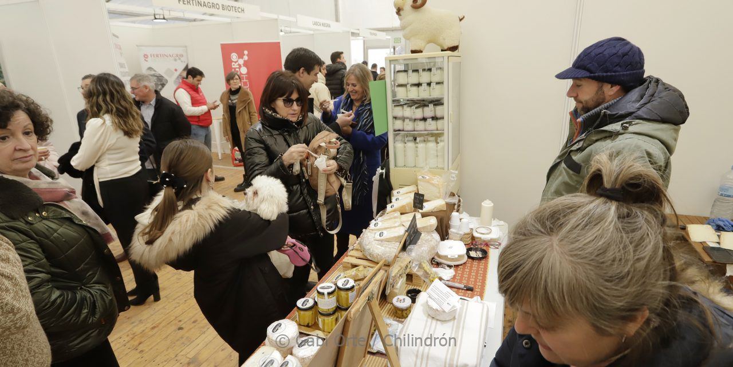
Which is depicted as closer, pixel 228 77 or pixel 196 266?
pixel 196 266

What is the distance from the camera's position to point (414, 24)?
103 inches

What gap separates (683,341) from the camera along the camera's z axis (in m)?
0.67

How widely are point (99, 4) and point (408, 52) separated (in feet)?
10.4

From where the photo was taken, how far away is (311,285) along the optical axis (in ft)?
9.05

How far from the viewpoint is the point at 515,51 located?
2.93 m

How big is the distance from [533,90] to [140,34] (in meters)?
7.41

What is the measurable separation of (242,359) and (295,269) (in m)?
0.73

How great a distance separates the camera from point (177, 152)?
4.82 ft

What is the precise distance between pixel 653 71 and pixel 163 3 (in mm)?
4856

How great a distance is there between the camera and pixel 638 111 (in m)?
1.49

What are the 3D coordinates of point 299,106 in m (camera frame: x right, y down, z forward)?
(-0.42, -0.48, 2.20)

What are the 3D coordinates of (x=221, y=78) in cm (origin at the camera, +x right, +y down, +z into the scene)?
(-288, -209, 693)

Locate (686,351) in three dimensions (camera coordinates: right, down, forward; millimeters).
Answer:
(612, 321, 667)

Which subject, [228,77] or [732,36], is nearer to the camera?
[732,36]

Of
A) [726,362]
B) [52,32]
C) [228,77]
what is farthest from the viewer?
[228,77]

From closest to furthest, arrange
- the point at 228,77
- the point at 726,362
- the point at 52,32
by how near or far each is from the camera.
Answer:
the point at 726,362, the point at 52,32, the point at 228,77

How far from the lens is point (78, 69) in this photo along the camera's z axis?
3818 mm

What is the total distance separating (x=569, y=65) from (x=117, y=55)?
14.4 feet

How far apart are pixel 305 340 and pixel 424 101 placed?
2114mm

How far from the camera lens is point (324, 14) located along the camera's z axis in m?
11.8

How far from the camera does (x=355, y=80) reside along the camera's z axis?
109 inches

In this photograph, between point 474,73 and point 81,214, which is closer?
point 81,214
